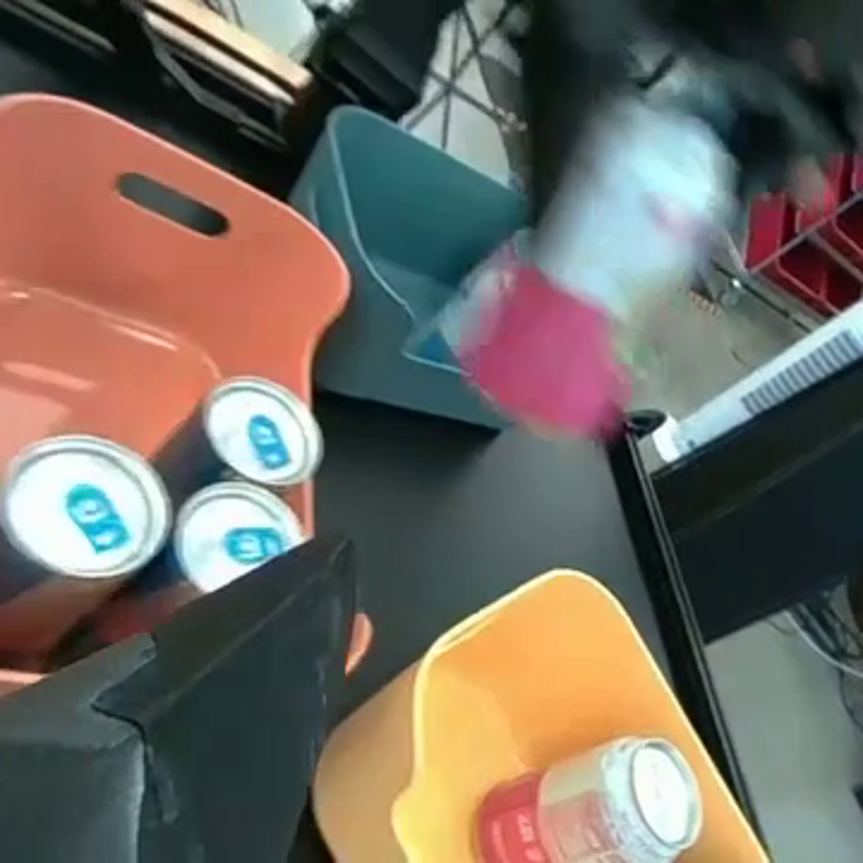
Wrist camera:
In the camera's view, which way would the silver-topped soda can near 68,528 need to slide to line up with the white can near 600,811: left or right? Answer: right
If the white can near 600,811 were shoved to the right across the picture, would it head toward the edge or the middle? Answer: the edge
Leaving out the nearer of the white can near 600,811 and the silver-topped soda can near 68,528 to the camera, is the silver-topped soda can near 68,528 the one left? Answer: no
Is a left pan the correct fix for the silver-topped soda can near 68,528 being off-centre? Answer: yes
